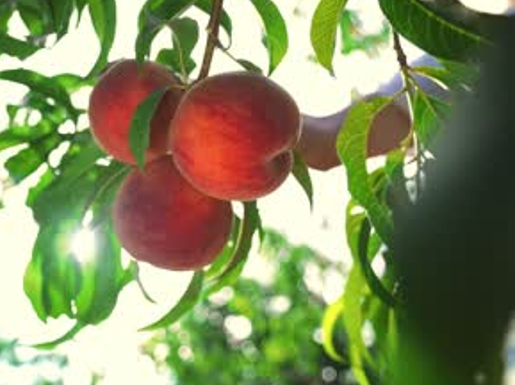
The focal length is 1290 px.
camera-to-green leaf near 359,163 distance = 73.1 centimetres
the ripe peach near 236,136 width (real) = 7.4 centimetres
measured depth of the ripe peach near 236,136 = 74.1 centimetres
